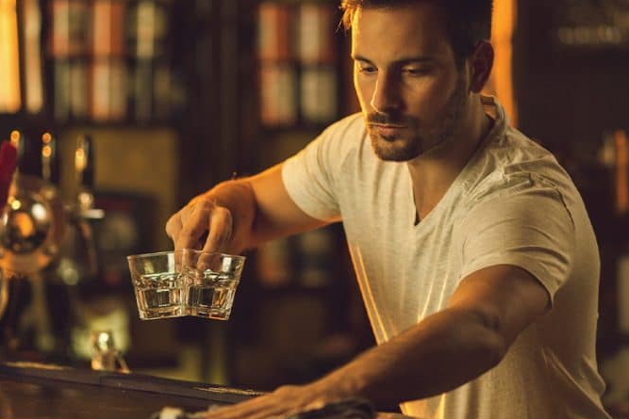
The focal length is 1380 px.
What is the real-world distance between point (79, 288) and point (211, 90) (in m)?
1.32

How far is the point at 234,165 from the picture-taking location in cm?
751

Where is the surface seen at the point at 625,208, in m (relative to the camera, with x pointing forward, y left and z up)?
(5.11, -1.14, 0.00)

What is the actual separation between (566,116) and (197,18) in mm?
2619

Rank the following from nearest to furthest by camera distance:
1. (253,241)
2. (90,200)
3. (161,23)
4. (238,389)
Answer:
1. (238,389)
2. (253,241)
3. (90,200)
4. (161,23)

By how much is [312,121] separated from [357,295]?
102cm

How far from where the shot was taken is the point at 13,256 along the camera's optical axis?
9.23ft

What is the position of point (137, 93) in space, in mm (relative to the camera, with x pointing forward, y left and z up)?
(7416, 959, 628)

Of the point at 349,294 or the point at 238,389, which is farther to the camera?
the point at 349,294

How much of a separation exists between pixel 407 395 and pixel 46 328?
190 inches

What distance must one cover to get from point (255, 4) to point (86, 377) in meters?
5.54

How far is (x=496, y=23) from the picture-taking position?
18.9 feet

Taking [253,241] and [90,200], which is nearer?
[253,241]

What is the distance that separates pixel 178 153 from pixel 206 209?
5.28 metres

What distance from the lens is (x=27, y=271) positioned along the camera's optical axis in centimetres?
286

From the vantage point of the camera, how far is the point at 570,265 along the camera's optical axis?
203cm

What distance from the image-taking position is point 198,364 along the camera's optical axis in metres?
7.40

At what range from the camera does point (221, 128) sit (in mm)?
7490

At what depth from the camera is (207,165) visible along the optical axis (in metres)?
7.49

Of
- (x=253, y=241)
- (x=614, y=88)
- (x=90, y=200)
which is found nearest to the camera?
(x=253, y=241)

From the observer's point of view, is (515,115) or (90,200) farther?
(515,115)

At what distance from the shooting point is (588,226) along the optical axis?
7.28 feet

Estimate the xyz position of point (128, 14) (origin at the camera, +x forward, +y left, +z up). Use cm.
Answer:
(736, 100, 105)
